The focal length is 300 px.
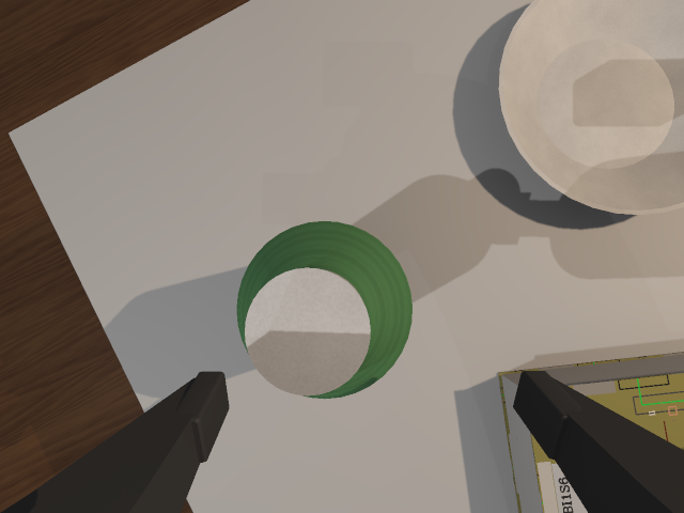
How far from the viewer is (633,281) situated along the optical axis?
0.214 m

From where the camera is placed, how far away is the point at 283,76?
22.9cm

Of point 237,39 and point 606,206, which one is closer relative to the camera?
point 606,206

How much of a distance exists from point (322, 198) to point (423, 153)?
0.084 m

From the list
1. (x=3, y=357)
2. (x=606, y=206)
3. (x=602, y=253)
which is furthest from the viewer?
(x=3, y=357)

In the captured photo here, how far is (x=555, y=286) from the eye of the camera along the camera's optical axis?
215mm

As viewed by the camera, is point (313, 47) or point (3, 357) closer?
point (313, 47)

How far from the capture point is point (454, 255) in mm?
218

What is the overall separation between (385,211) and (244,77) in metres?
0.151

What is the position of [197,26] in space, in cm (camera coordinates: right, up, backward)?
(-43.1, 68.5, -88.0)

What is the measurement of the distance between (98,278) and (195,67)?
0.178 metres

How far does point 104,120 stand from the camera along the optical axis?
0.231 meters

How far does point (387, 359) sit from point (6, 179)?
4.215 ft

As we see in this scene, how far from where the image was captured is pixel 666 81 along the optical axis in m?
0.217

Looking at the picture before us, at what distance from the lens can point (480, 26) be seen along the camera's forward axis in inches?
8.96

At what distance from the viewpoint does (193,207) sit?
225mm

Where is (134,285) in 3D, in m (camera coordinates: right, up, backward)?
(-0.157, -0.022, -0.223)
